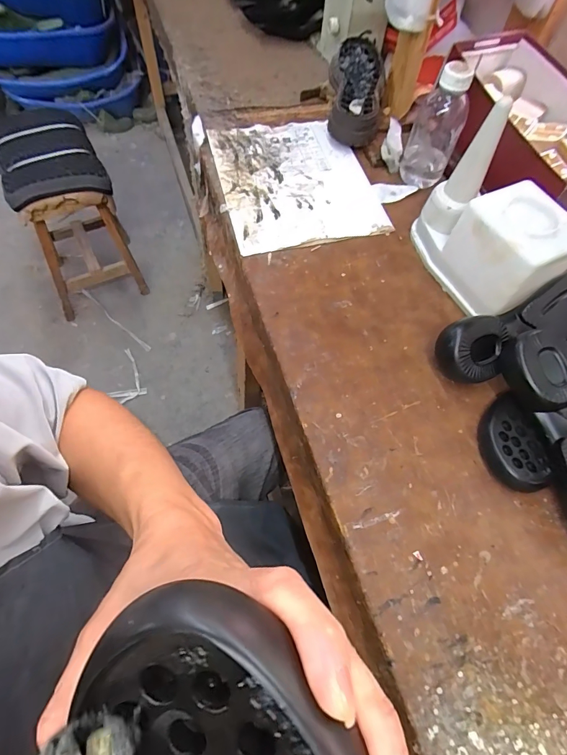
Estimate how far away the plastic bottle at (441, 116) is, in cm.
58.2
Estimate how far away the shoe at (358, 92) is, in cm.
70.7
